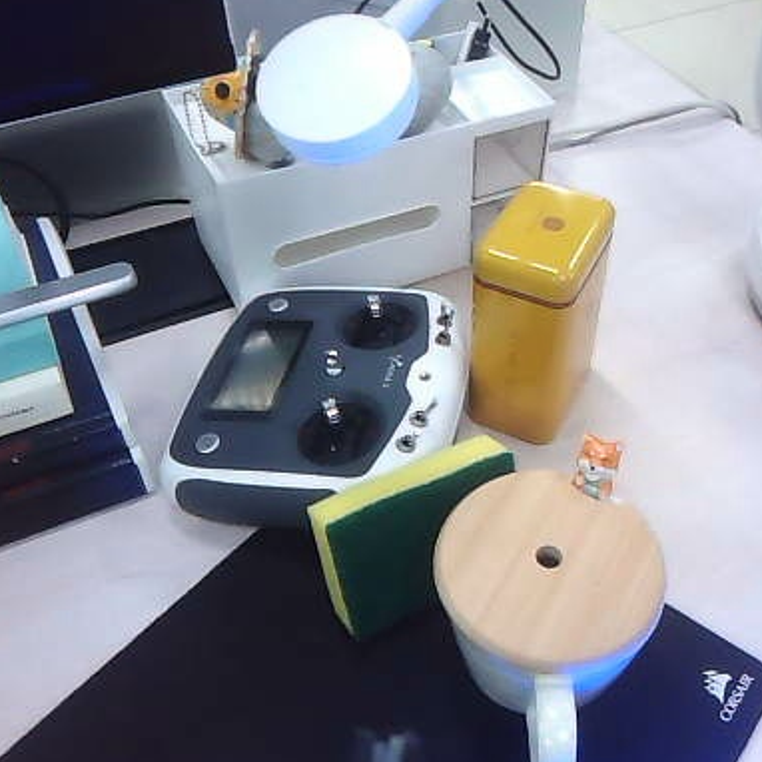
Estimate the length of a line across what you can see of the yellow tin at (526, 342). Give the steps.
Actual span: about 15.3 cm
Opposite edges: (512, 434), (552, 186)
Apparent span = sqrt((552 - 512)^2 + (434 - 186)^2) = 251 px
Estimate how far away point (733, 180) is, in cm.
77.5
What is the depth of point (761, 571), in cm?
50.6
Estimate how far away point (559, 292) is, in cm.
47.6
